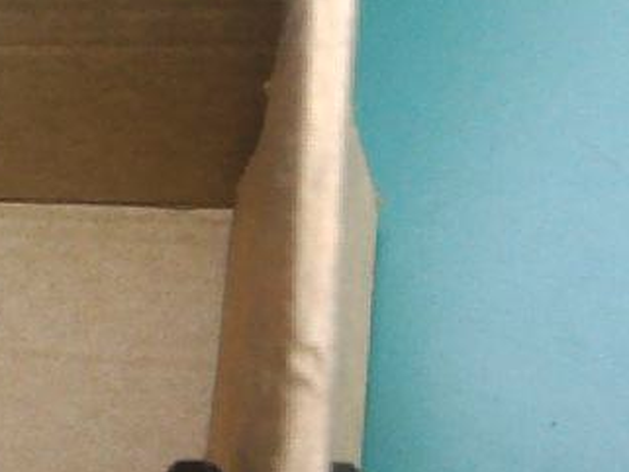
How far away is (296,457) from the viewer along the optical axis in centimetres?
7.9

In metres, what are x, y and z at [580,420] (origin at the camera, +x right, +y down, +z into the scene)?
(0.050, 0.035, 0.184)

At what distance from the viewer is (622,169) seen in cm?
19.8

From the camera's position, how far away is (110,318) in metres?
0.191

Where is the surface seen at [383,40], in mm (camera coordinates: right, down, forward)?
(15, -42, 214)

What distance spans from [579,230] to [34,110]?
10.7 centimetres

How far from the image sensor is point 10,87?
0.143 m

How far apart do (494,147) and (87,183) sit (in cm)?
8.3

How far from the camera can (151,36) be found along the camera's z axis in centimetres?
12.4

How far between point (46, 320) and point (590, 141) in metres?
0.116

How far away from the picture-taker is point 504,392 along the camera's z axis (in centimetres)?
18.7

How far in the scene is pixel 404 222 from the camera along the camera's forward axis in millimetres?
200

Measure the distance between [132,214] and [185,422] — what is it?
0.144 ft

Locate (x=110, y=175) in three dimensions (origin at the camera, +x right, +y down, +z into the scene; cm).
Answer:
(-3.8, -1.1, 17.8)

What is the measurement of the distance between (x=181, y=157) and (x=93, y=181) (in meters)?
0.025

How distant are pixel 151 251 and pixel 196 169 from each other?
0.029m

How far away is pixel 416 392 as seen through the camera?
18.9 centimetres

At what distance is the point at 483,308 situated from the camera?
193 mm
